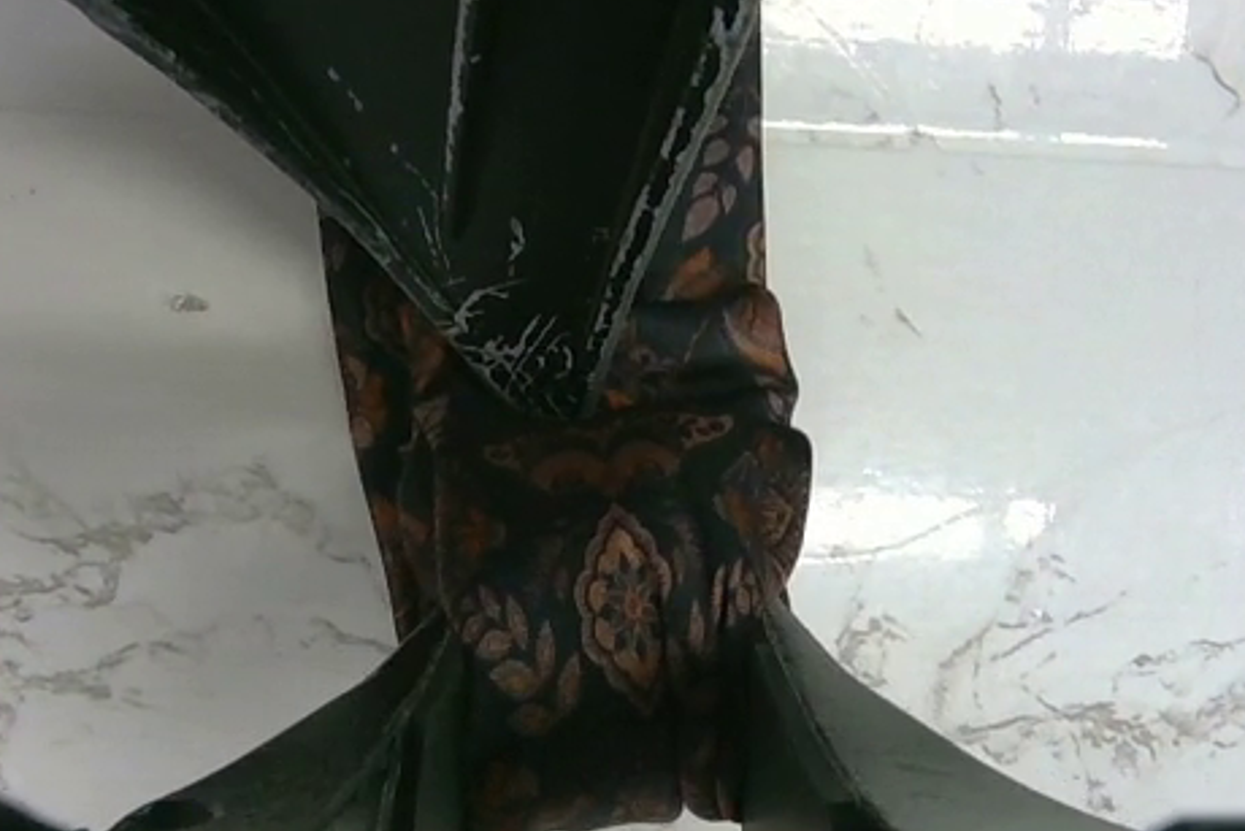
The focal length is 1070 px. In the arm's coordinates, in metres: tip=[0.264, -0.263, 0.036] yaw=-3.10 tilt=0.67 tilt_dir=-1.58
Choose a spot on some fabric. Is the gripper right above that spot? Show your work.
Fabric: at (604, 556)
Where the gripper would land: (613, 613)
Offset right in the picture ≈ -0.001 m
Offset up in the picture ≈ 0.014 m
Picture right, in the arm's axes = (cos(yaw), sin(yaw)) = (cos(-3.10), sin(-3.10)) = (-0.999, -0.042)
Picture up, in the arm's axes = (-sin(yaw), cos(yaw)) = (0.042, -0.999)
Move = offset right × picture right + offset up × picture up = -0.001 × (-0.999, -0.042) + 0.014 × (0.042, -0.999) = (0.002, -0.014) m
New position = tip + move = (0.264, -0.263) + (0.002, -0.014) = (0.266, -0.277) m
Distance to move = √(0.002² + (-0.014)²) = 0.014 m
Lined up (within 0.02 m)? 0.014 < 0.02, so yes
